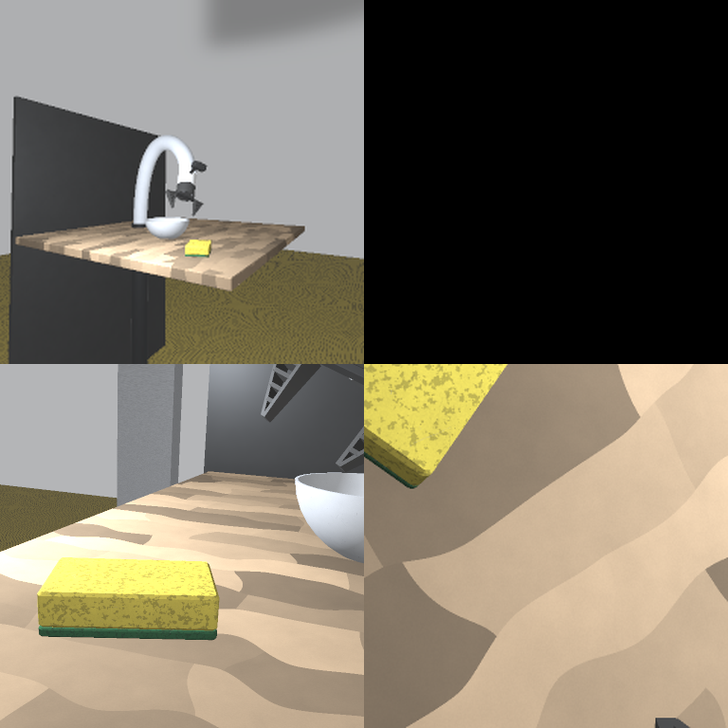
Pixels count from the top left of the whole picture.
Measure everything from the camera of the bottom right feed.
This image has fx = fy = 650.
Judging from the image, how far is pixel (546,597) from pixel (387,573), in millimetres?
71 millimetres
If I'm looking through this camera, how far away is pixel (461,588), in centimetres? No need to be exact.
28 centimetres
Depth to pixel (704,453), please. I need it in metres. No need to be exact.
0.33 metres
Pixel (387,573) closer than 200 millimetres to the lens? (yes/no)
no
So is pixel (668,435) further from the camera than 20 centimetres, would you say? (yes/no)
yes
